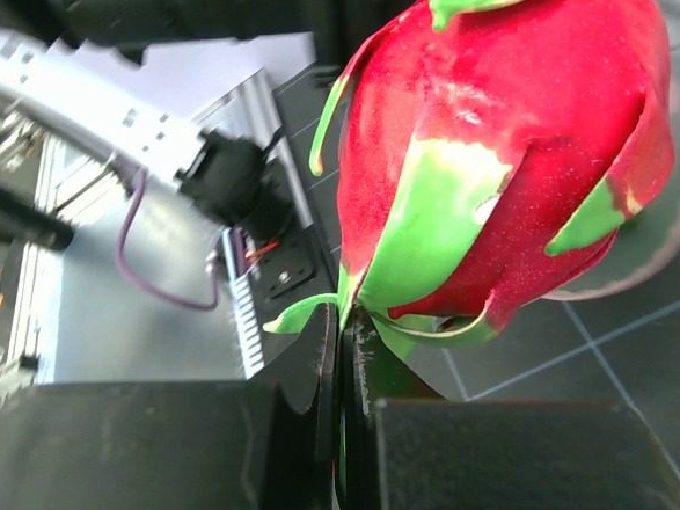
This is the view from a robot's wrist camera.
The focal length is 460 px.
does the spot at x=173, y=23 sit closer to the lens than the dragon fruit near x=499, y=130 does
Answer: no
